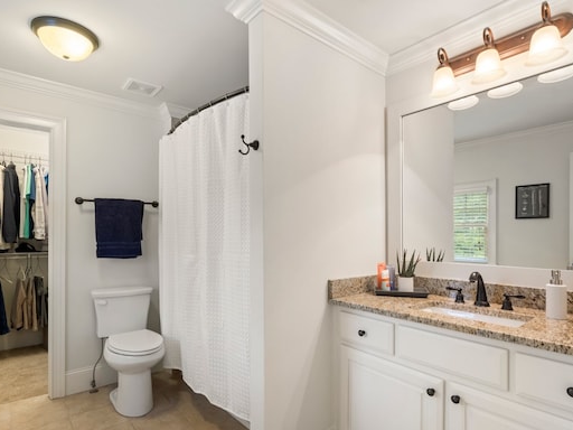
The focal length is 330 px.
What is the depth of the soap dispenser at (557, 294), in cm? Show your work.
Opposite edges: (556, 269), (556, 320)
Actual size ≈ 21.3 cm
Size in pixels = 320 - 269 = 51 px
Distance = focal length · actual size / size in pixels = 330 · 21.3 / 51 = 137.8 cm
